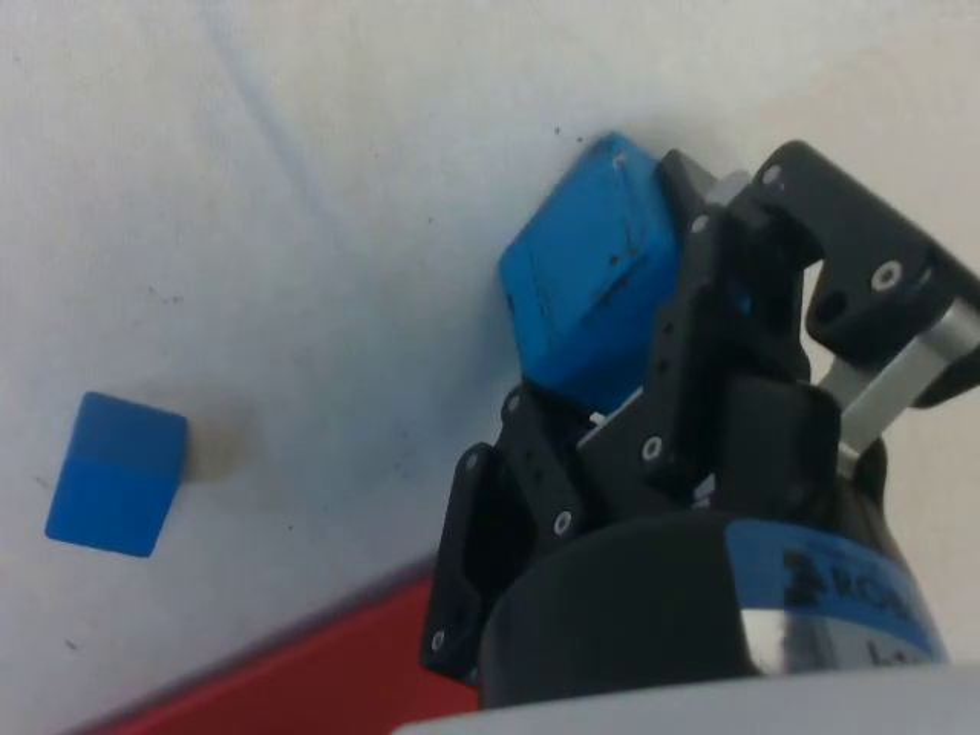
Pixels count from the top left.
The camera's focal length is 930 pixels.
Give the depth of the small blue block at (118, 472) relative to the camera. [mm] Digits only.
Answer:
240
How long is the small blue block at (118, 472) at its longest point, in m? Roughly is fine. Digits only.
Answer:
0.04
